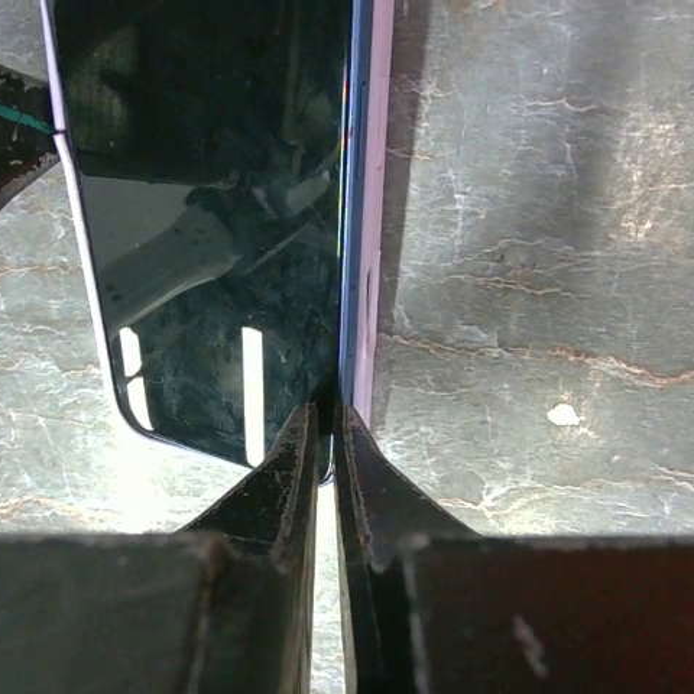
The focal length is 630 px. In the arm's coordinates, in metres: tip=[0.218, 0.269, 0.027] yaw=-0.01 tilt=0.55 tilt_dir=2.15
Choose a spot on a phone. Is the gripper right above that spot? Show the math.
Phone: at (220, 94)
Where the gripper would land: (349, 385)
Gap right in the image ≈ -0.026 m
Gap up in the image ≈ 0.072 m
Image right, in the arm's axes = (cos(yaw), sin(yaw)) = (cos(-0.01), sin(-0.01)) = (1.000, -0.010)
Image up, in the arm's axes = (-sin(yaw), cos(yaw)) = (0.010, 1.000)
Move = gap right × image right + gap up × image up = -0.026 × (1.000, -0.010) + 0.072 × (0.010, 1.000) = (-0.025, 0.072) m
New position = tip + move = (0.218, 0.269) + (-0.025, 0.072) = (0.193, 0.341) m
Distance to move = √((-0.025)² + 0.072²) = 0.076 m
Lined up (within 0.02 m)? 0.076 ≥ 0.02, so no
